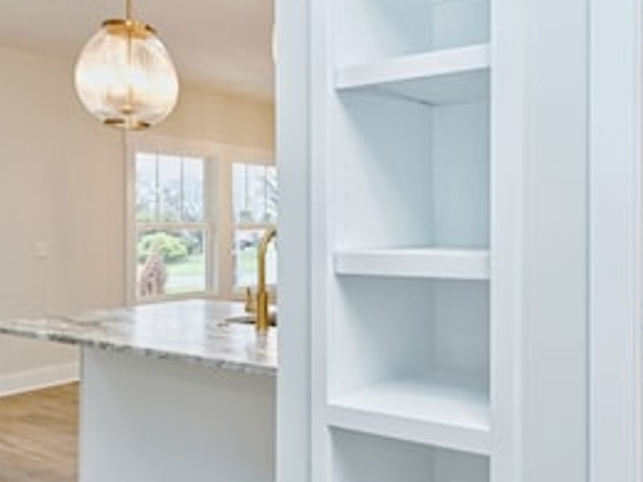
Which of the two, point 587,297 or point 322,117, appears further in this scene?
point 322,117

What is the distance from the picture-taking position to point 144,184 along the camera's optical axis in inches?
256

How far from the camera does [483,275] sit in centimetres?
127

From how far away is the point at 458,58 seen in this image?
1310 mm

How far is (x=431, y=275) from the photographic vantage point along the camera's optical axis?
4.47 ft

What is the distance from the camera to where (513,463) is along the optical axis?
122 centimetres

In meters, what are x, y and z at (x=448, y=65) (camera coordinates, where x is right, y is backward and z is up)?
(0.26, -1.33, 0.36)

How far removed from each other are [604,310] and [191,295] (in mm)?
6006

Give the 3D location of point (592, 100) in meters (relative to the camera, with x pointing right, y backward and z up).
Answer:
(0.49, -1.12, 0.26)

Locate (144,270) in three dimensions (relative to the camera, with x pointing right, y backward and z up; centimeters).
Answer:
(-147, -655, -27)

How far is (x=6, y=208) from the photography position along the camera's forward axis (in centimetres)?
574

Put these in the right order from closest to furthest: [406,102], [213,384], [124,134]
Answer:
[406,102] → [213,384] → [124,134]

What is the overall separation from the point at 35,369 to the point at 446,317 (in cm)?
487

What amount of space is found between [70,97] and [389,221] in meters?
4.95

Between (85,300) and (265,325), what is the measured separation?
3.66 metres

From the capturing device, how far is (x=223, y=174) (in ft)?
22.9

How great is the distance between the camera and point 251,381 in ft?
8.90

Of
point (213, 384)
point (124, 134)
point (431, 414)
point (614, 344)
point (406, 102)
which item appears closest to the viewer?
point (614, 344)

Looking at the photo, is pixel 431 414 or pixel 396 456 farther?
pixel 396 456

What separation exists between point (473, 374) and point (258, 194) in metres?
5.80

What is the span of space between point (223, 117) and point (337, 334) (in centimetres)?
567

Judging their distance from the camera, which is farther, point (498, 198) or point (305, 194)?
point (305, 194)

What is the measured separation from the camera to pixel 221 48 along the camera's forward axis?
533cm
